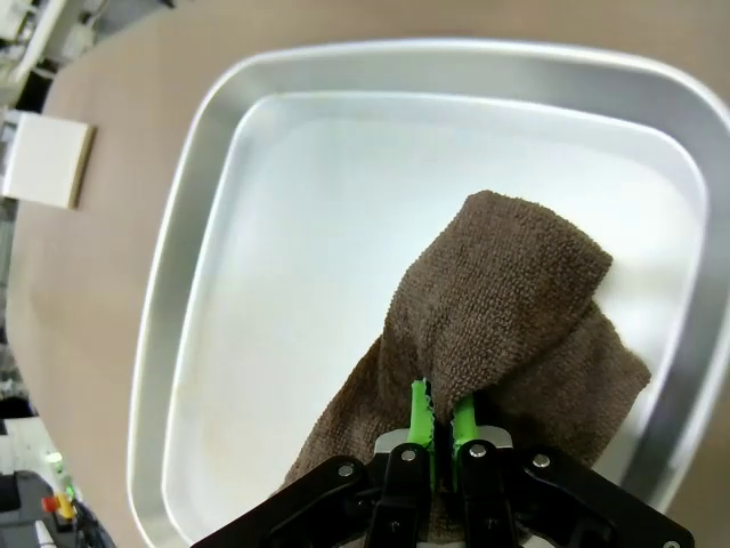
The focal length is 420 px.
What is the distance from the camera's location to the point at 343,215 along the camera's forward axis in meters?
0.200

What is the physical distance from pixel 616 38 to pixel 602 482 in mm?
170

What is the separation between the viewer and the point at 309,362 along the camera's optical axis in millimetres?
206

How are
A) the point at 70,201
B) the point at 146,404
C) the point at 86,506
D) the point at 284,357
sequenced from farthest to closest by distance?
the point at 86,506 > the point at 70,201 > the point at 146,404 > the point at 284,357

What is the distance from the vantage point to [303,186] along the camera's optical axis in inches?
8.49

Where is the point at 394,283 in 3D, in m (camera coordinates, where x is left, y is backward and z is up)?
(-0.016, -0.183, 0.001)

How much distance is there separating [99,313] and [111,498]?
0.635ft

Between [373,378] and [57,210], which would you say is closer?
[373,378]

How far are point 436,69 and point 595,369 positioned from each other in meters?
0.139

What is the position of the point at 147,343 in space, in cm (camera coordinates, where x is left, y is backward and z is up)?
(14.1, -25.3, -3.8)

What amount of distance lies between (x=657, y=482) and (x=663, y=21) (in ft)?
0.616

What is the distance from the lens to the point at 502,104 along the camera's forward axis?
15.9cm

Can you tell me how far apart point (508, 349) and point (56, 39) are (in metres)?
1.704

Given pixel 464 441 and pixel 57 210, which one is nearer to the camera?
pixel 464 441

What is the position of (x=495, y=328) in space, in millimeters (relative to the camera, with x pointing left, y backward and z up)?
(-39, -113, -12)

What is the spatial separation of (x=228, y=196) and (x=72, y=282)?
0.295 metres

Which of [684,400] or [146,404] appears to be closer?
[684,400]

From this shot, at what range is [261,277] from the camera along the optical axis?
0.228 meters

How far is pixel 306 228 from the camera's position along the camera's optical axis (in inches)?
8.36

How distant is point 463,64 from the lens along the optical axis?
0.157 m

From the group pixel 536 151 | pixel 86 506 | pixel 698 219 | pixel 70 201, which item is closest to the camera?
pixel 698 219

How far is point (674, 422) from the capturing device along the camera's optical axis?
4.39 inches

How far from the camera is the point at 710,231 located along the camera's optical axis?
0.112 metres
